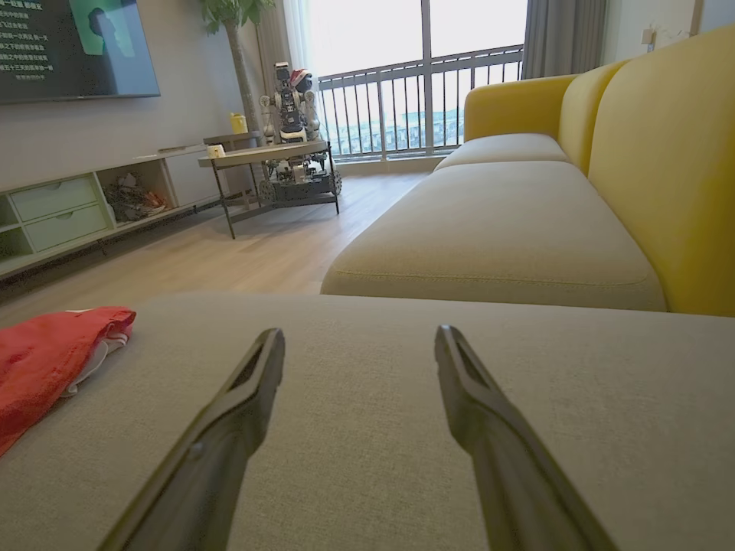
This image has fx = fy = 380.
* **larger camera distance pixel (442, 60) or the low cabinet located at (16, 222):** Pixel (442, 60).
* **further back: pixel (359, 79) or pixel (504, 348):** Pixel (359, 79).
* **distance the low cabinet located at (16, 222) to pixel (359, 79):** 3.32 m.
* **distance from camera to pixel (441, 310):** 0.44 m.
